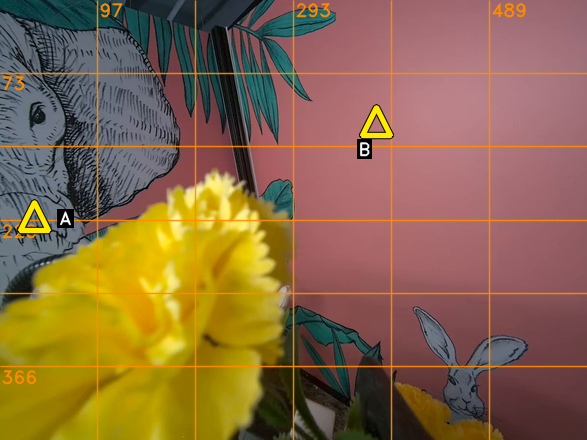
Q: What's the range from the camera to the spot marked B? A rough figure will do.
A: 46 centimetres
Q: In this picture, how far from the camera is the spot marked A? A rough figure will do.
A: 45 centimetres
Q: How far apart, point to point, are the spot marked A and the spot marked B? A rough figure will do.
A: 64 centimetres
